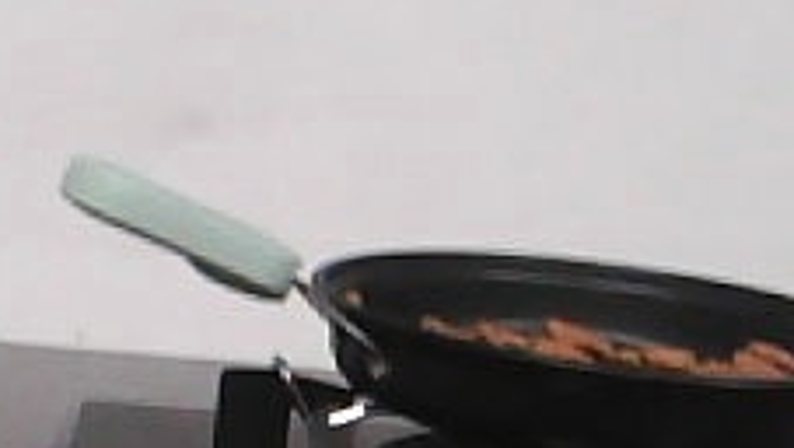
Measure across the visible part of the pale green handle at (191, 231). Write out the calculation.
Physical span ~ 6.3 cm
Opposite edges: (66, 169), (295, 283)
Apparent span = sqrt((295 - 66)**2 + (283 - 169)**2) = 256 px
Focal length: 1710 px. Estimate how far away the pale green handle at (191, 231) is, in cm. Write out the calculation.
Depth = focal length * physical span / apparent span = 1710 * 6.3 / 256 = 42.1 cm
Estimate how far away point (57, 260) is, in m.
0.750
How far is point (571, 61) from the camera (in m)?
0.737
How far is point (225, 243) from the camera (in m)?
0.417
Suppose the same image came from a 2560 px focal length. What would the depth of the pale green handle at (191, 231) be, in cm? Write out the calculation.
Depth = focal length * physical span / apparent span = 2560 * 6.3 / 256 = 63.0 cm
